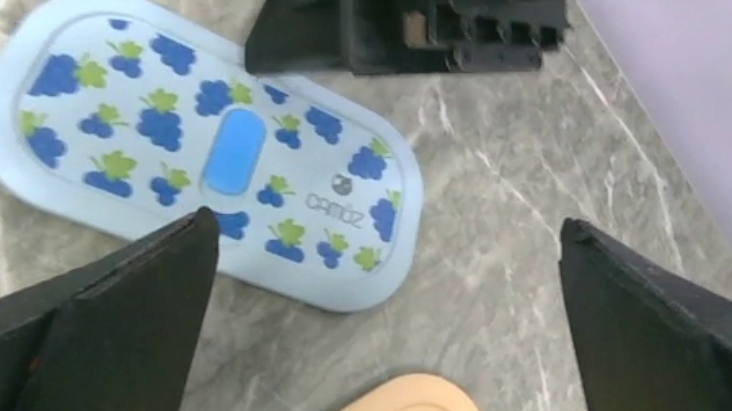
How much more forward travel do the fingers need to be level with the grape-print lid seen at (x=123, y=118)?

Around 0.089m.

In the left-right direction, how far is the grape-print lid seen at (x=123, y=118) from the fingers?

0.110m left.

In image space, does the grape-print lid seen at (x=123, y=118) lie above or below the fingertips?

Above.

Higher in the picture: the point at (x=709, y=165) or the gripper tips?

The point at (x=709, y=165).

